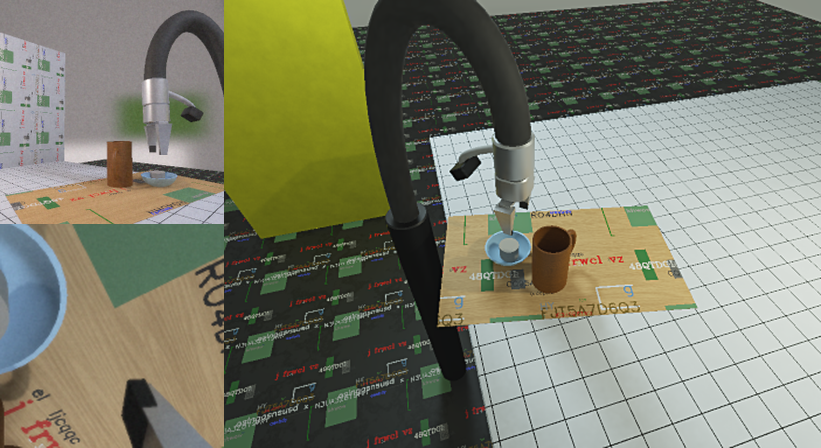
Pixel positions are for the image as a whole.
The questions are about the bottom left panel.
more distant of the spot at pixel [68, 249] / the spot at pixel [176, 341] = the spot at pixel [176, 341]
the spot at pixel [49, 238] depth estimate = 164 mm
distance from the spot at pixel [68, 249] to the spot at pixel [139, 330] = 68 mm
